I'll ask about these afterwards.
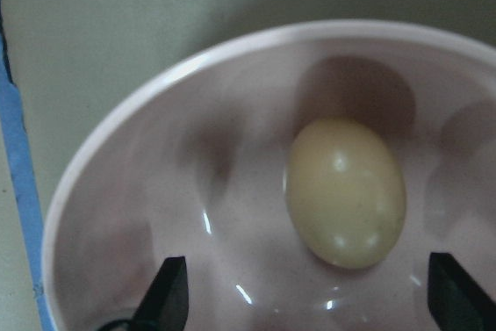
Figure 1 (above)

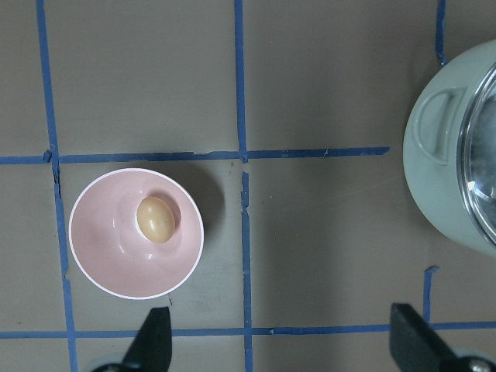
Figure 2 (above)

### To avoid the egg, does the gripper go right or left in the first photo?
left

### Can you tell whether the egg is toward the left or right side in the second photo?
left

